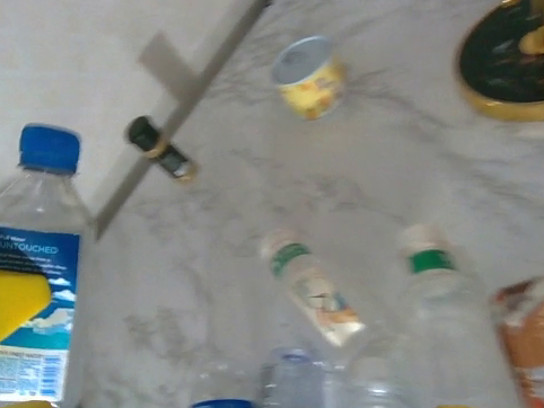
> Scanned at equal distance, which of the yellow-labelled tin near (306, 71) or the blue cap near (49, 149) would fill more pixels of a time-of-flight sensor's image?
the yellow-labelled tin
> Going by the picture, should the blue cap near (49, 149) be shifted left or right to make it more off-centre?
left
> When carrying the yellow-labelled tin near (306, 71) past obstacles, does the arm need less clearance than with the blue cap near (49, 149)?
no
